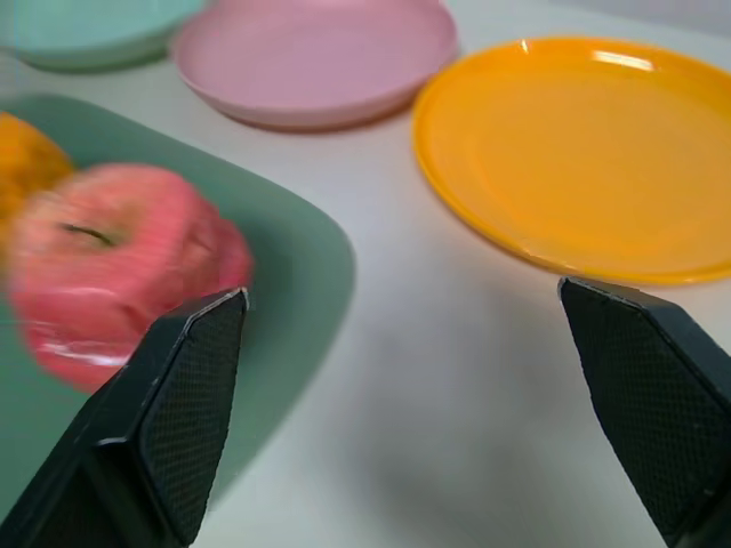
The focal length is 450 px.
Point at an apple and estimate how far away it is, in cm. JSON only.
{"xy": [115, 248], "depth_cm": 13.5}
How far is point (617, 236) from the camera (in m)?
0.210
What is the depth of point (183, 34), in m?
0.324
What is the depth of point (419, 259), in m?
0.211
